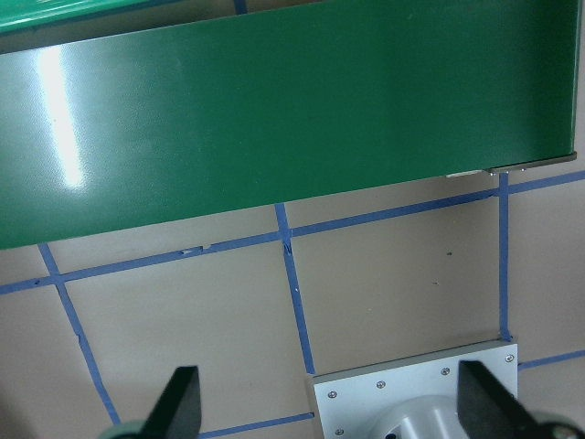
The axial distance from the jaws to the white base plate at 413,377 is 33.7 cm.
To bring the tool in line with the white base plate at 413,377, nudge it right.
